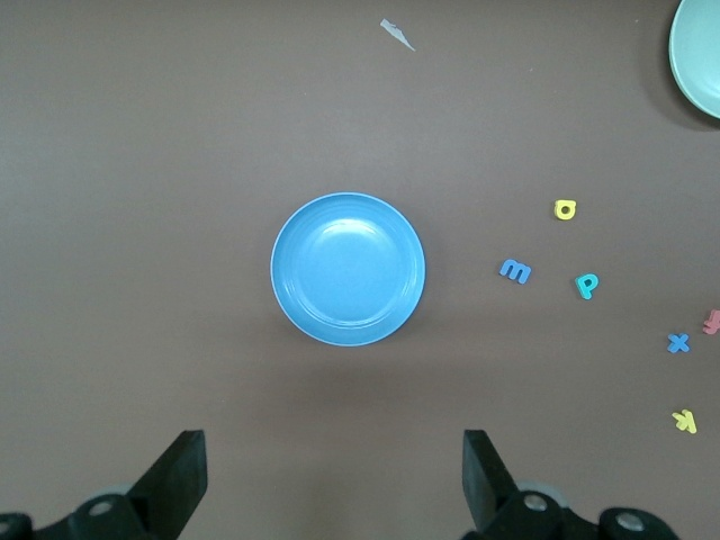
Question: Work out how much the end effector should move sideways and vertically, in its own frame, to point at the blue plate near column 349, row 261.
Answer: left by 9 millimeters, then up by 44 millimeters

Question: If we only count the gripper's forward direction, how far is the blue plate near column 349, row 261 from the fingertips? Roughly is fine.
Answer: 414 millimeters

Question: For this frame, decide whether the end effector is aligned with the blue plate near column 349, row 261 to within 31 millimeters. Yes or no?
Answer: no

